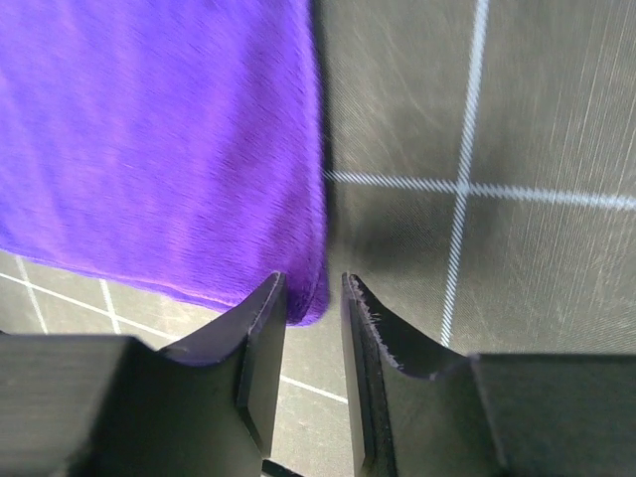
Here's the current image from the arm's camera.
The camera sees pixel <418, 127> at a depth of 12.4 centimeters.
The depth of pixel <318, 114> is 13.6 centimeters.
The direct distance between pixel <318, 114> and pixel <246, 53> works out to 3.4 centimeters.
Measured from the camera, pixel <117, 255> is 21.3 centimeters away.
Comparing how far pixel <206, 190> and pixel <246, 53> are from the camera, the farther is pixel <206, 190>.
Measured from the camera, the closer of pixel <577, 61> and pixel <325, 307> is pixel <577, 61>.
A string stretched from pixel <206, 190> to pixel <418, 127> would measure 9.3 centimeters.
